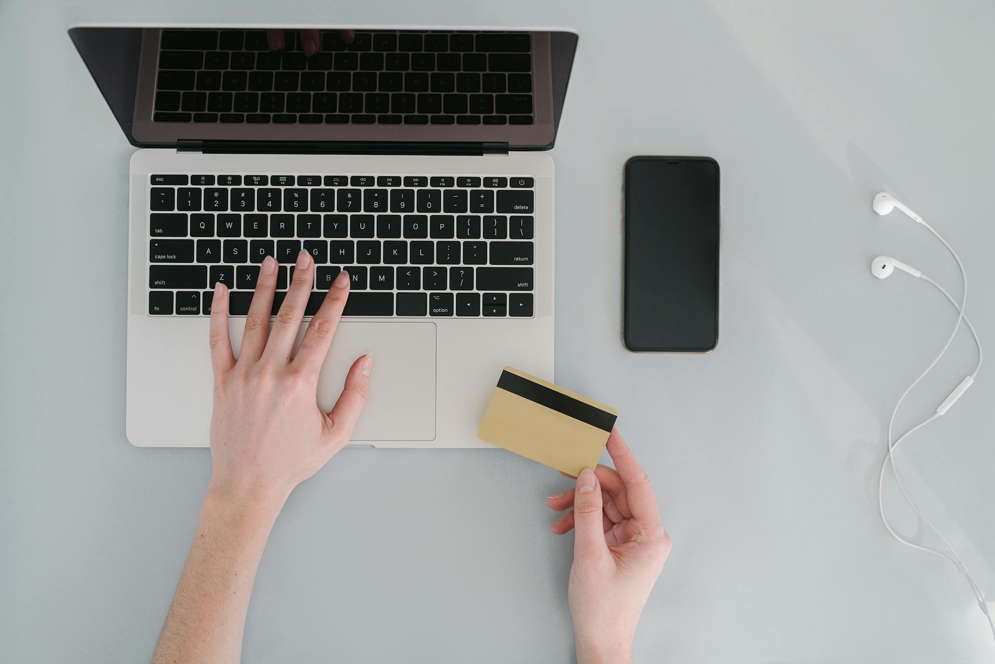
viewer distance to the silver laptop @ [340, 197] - 535 mm.
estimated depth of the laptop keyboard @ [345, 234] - 534 mm.
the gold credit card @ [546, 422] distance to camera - 529 mm.
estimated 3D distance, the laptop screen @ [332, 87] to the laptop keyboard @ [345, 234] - 99 mm.
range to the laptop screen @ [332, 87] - 514 mm.
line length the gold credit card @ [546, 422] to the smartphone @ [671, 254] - 151 mm.
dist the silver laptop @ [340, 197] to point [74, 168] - 202 mm.
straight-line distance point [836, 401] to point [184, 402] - 471 mm.
